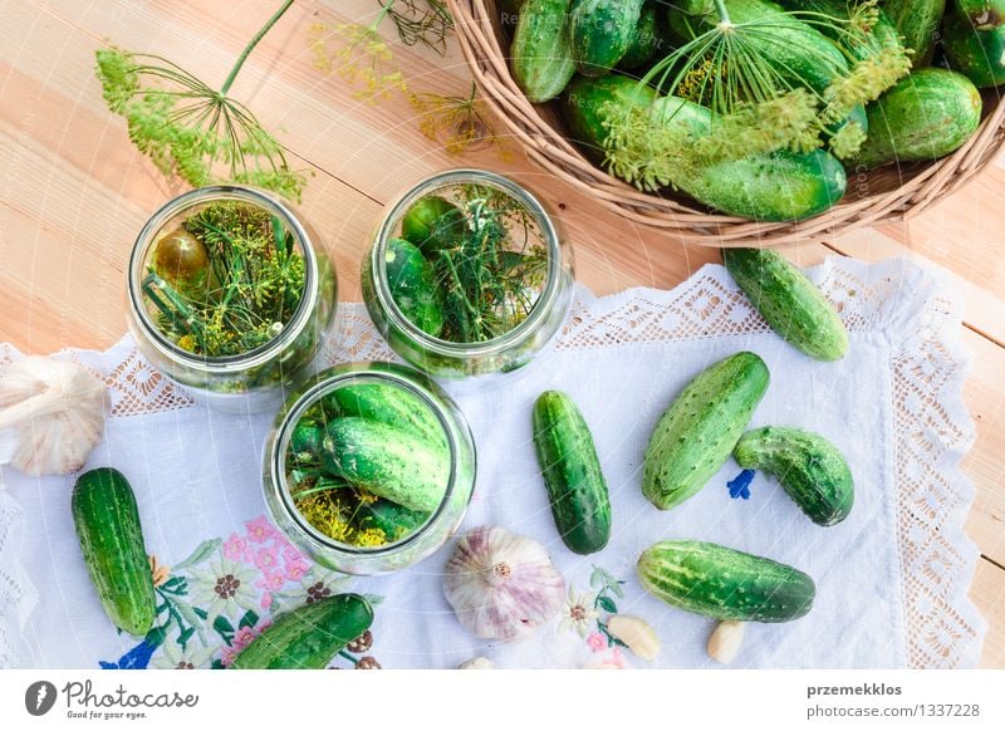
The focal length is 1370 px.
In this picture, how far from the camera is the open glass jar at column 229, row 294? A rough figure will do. ~64 cm
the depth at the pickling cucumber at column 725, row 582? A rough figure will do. ~70 cm
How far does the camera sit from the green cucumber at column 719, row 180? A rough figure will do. ~65 cm
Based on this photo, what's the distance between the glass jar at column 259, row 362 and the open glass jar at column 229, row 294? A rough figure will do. ~4 cm
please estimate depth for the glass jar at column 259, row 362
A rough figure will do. ~63 cm
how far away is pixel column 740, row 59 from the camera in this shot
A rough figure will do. ~65 cm
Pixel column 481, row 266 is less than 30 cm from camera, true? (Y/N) N
